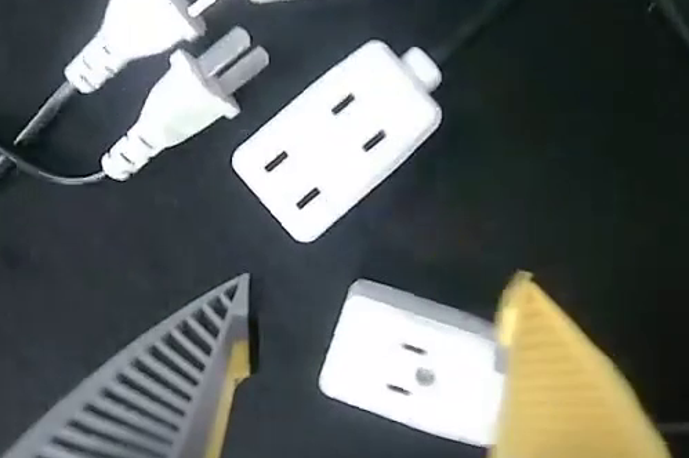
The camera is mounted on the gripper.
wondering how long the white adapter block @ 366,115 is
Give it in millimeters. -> 55 mm
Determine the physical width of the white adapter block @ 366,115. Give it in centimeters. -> 2.9 cm
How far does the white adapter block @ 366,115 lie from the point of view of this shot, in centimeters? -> 15.3 cm
